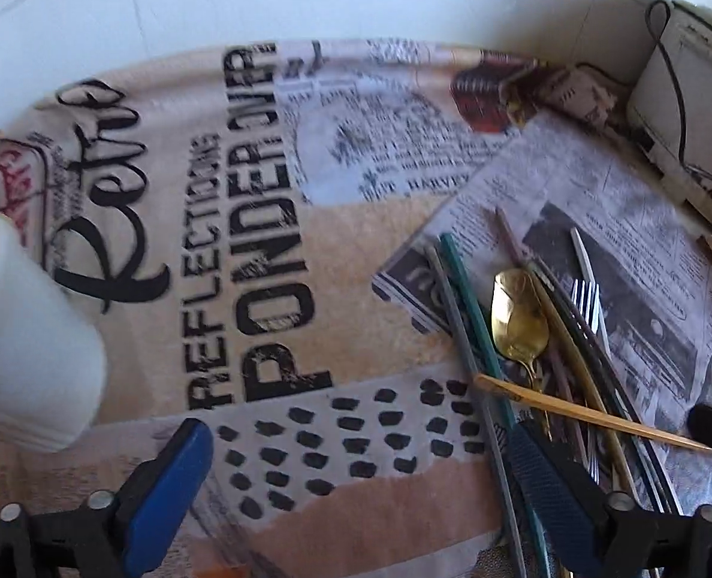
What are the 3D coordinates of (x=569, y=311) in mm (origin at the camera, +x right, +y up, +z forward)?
(120, -11, 183)

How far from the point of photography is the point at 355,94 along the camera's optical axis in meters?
0.297

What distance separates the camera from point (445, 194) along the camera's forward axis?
23.6 centimetres

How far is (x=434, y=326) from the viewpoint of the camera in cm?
18.4

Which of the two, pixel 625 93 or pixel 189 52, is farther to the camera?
pixel 625 93

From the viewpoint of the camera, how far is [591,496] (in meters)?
0.065

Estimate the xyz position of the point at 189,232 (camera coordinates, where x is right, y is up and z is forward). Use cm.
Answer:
(-10.1, 3.6, 20.6)

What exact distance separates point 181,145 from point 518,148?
273mm

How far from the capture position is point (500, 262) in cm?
21.0

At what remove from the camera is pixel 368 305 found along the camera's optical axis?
0.188m

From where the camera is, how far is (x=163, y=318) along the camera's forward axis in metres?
0.176

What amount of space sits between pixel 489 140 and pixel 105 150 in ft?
1.072

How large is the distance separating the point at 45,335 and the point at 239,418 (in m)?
0.095

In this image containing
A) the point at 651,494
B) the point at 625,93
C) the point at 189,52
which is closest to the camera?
the point at 651,494

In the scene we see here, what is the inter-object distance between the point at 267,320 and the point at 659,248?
316 millimetres

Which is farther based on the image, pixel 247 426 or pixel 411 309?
pixel 411 309

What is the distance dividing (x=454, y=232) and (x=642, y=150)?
305 mm

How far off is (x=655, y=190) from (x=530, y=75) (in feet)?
0.586

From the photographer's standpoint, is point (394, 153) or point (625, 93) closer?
point (394, 153)

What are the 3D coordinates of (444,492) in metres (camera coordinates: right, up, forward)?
(0.039, -0.089, 0.141)

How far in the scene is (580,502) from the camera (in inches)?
2.53

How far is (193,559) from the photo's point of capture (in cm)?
11.6

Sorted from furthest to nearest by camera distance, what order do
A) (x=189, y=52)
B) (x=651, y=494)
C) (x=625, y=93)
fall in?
(x=625, y=93) > (x=189, y=52) > (x=651, y=494)
